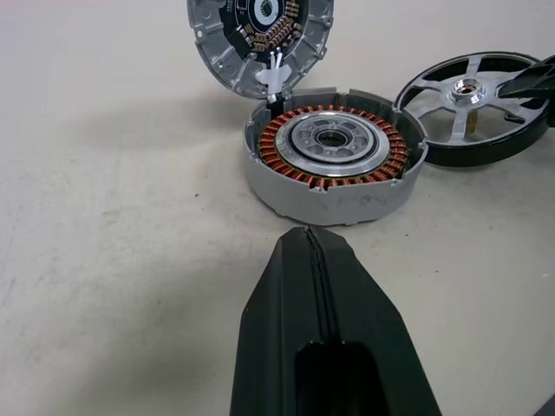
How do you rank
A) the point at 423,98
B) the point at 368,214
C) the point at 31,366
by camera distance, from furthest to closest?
1. the point at 423,98
2. the point at 368,214
3. the point at 31,366

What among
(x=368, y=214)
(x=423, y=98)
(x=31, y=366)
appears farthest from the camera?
(x=423, y=98)

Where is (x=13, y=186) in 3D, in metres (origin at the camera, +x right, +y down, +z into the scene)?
(-0.148, -0.012, 0.190)

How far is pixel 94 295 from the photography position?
14.3cm

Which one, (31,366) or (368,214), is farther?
(368,214)

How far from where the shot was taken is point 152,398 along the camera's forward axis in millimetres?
115

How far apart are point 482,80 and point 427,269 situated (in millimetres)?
128

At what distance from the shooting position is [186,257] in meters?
0.156

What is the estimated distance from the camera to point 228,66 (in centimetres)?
17.7

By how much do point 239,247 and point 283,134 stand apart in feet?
0.219

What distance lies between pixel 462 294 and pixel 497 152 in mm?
83

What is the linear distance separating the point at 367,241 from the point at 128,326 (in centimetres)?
10.9

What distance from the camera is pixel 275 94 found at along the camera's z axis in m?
0.200

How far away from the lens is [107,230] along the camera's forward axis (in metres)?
0.168

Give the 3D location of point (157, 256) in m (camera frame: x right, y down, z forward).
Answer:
(-0.054, 0.022, 0.156)

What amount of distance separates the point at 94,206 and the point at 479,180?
0.211m

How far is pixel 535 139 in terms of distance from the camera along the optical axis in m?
0.174

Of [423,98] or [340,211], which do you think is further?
[423,98]

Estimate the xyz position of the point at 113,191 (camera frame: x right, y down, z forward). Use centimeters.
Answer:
(-8.9, -0.9, 18.7)

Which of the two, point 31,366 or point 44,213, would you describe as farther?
point 44,213

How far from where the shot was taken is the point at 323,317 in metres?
0.062

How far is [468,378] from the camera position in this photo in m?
0.118

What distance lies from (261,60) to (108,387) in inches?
6.77
